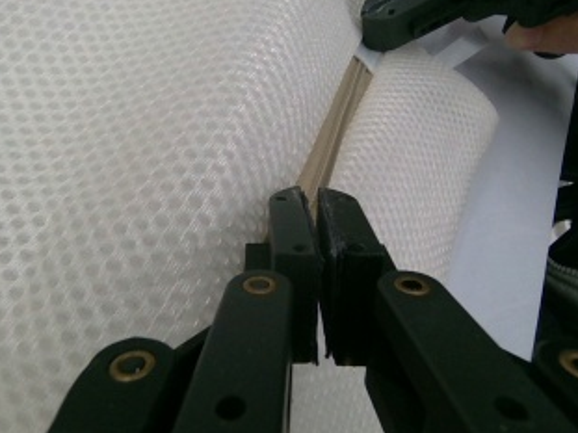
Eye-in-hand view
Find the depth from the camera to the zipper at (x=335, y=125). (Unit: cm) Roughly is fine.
About 17 cm
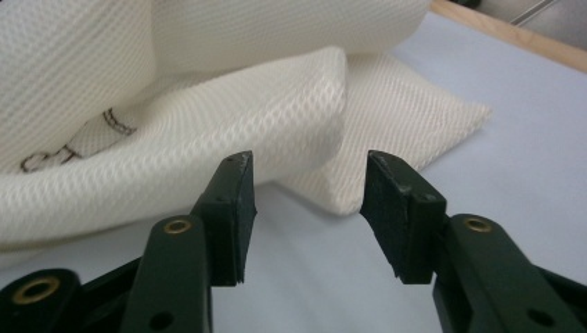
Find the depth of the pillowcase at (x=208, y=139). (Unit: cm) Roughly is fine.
About 14 cm
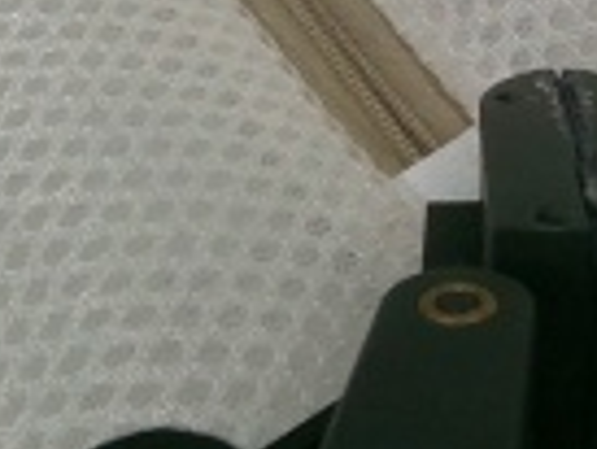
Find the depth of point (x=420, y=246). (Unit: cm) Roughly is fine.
About 9 cm
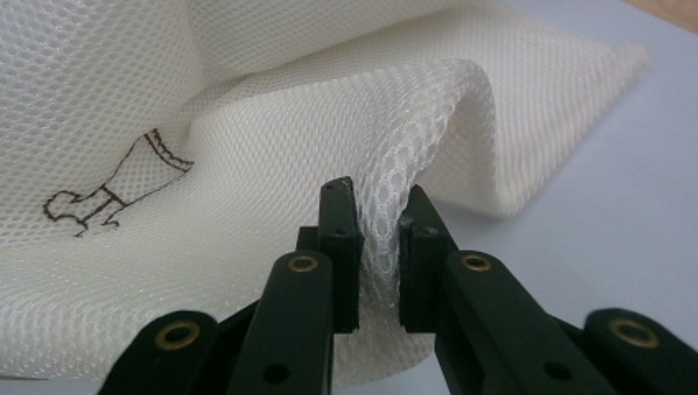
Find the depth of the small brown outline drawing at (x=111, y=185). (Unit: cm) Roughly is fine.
About 18 cm
